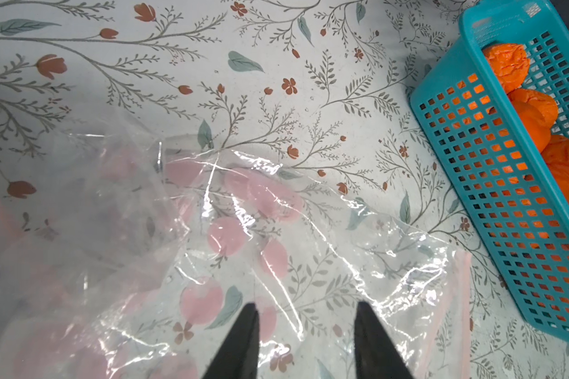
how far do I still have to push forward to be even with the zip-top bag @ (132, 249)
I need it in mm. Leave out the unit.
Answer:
76
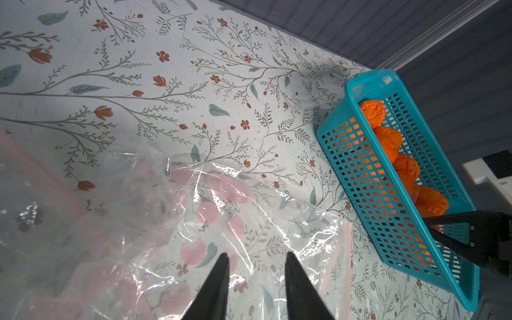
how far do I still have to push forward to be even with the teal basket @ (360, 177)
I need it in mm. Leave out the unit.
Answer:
198
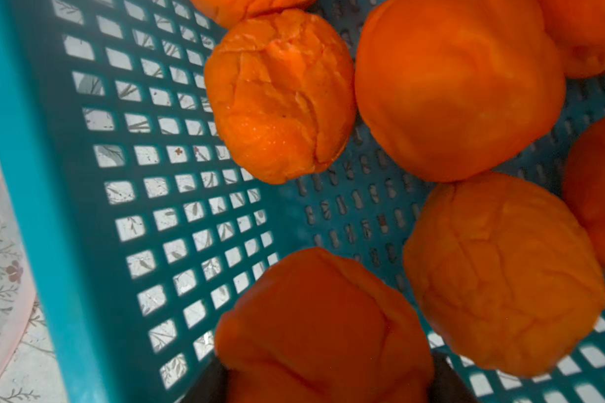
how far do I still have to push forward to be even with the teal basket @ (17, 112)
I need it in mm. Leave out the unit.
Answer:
19
